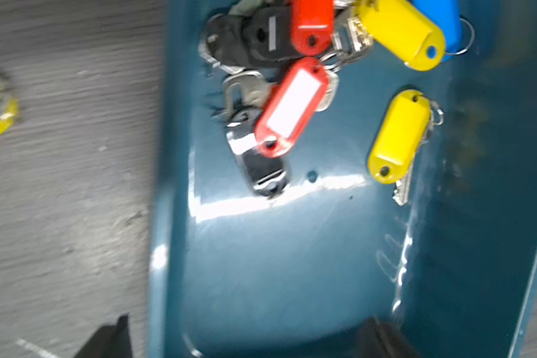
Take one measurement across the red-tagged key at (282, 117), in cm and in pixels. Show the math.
Physical size ≈ 4.9 cm
Edges: (260, 153), (319, 62)
Size in pixels = √((319 − 260)² + (153 − 62)²) = 108 px
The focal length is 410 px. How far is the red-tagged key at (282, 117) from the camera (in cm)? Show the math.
Depth = focal length × physical size ÷ size in pixels = 410 × 4.9 ÷ 108 = 18.6 cm
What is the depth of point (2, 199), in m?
0.183
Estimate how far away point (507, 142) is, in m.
0.184
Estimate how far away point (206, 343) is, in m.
0.216
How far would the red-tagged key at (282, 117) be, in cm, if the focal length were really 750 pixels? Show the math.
Depth = focal length × physical size ÷ size in pixels = 750 × 4.9 ÷ 108 = 34.0 cm
